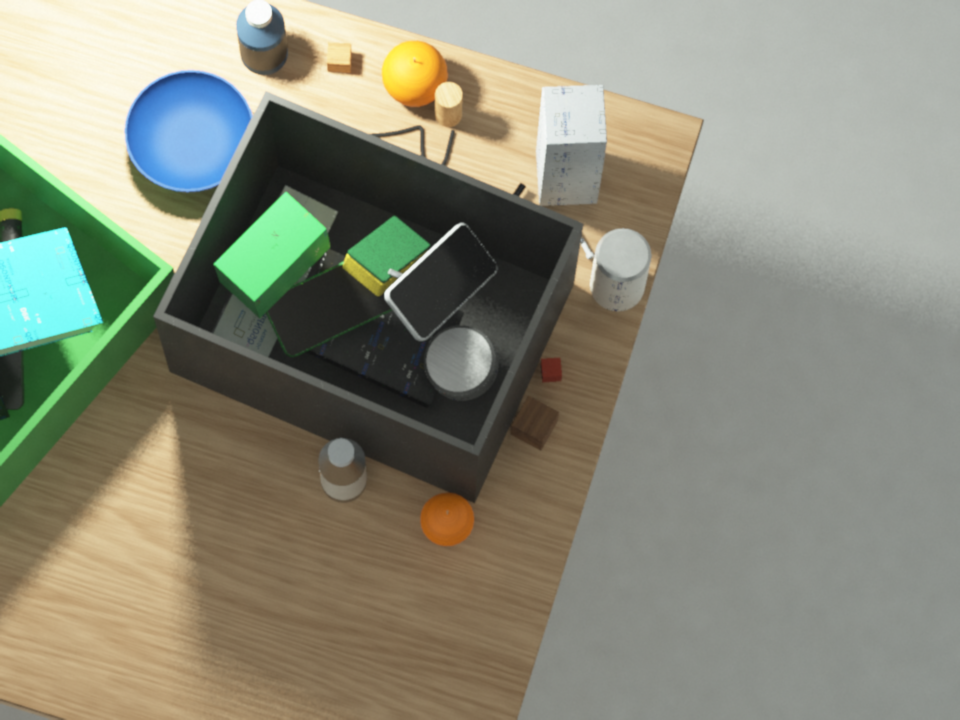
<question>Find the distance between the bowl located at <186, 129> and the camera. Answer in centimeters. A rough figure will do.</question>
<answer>~365 centimetres</answer>
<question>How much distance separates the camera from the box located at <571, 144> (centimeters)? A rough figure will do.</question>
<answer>~344 centimetres</answer>
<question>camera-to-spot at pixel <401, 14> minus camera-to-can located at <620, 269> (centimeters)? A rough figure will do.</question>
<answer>~108 centimetres</answer>
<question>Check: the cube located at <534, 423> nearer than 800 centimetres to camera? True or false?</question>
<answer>True</answer>
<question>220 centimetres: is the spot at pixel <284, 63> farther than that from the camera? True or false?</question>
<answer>True</answer>
